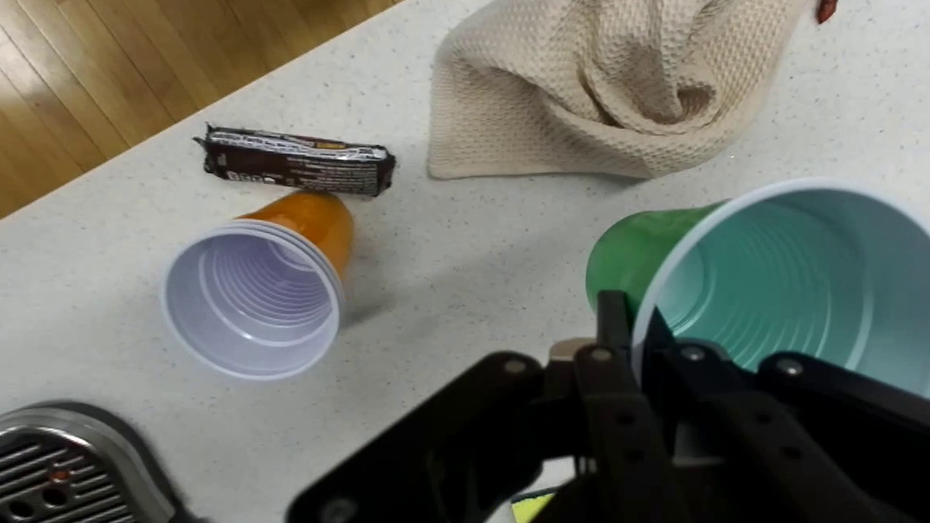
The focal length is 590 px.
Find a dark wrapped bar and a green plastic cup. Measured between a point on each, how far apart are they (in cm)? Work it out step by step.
Dark wrapped bar: at (295, 163), depth: about 39.9 cm
Green plastic cup: at (791, 282), depth: about 22.3 cm
Difference in the image plane: about 26.4 cm
Depth difference = 39.9 - 22.3 = 17.6 cm
Total distance = sqrt(difference in the image plane^2 + depth difference^2) = sqrt(26.4^2 + 17.6^2) = 31.7 cm
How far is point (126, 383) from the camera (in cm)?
48.5
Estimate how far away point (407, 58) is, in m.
0.389
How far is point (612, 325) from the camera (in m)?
0.145
